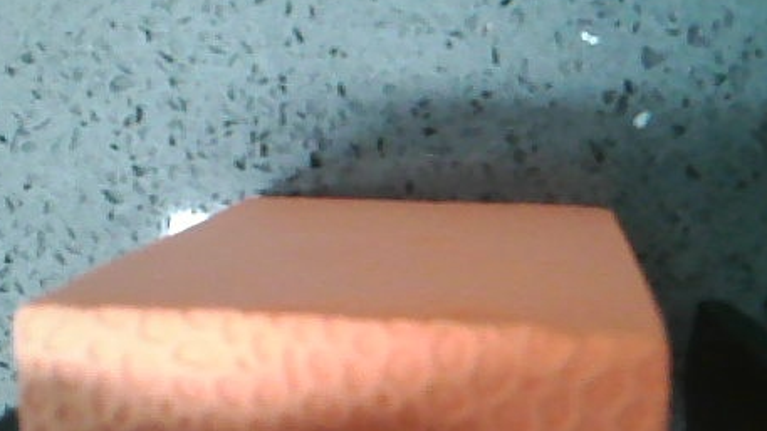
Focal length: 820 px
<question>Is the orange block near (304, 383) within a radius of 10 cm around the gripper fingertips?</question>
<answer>Yes</answer>
